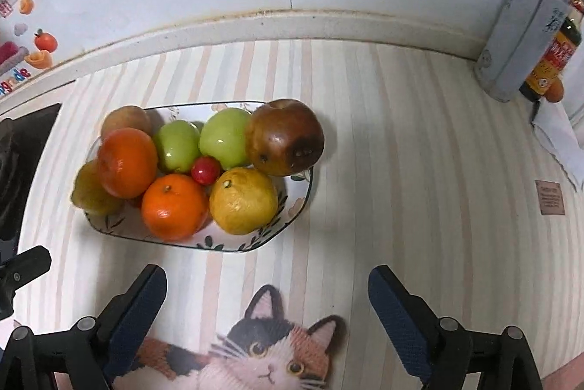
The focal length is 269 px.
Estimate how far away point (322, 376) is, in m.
0.201
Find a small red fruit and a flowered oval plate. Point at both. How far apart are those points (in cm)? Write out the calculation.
Small red fruit: at (205, 170), depth ≈ 23.6 cm
Flowered oval plate: at (293, 209), depth ≈ 23.2 cm
Difference across the image ≈ 8.6 cm
Depth difference = 23.6 - 23.2 = 0.4 cm
Total distance = √(difference across the image² + depth difference²) = √(8.6² + 0.4²) = 8.6 cm
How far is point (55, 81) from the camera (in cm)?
40.0
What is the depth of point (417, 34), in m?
0.288
